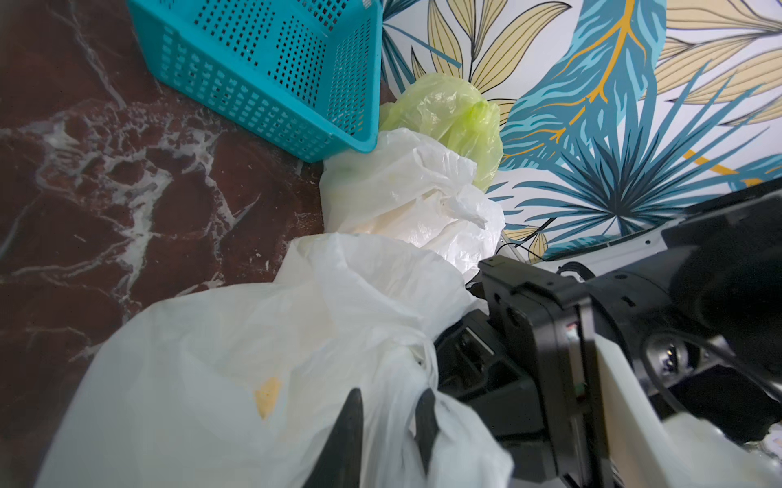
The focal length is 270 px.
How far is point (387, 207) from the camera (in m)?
0.322
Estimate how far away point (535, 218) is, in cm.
76.8
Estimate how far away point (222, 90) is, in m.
0.281
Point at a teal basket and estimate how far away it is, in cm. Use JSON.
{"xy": [278, 63], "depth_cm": 41.7}
